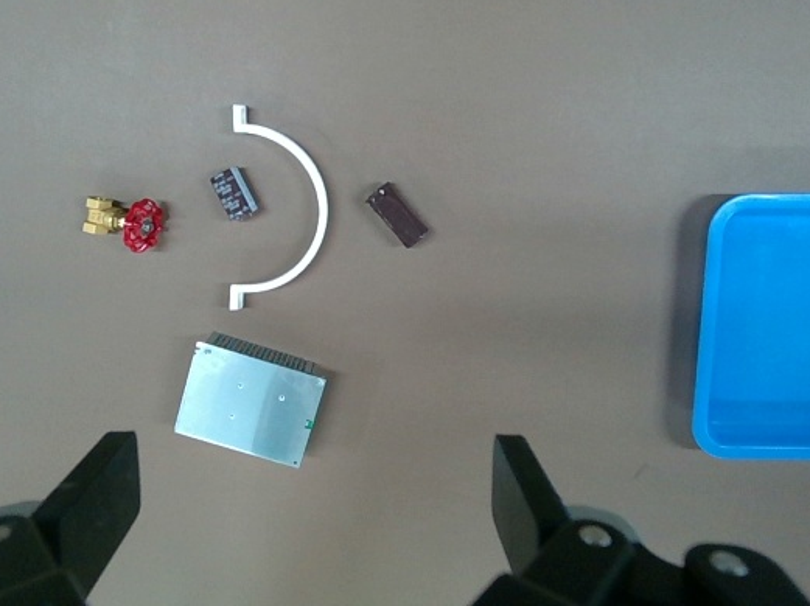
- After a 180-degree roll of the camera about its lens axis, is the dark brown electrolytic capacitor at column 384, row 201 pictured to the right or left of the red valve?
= left
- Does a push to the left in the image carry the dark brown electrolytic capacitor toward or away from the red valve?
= toward
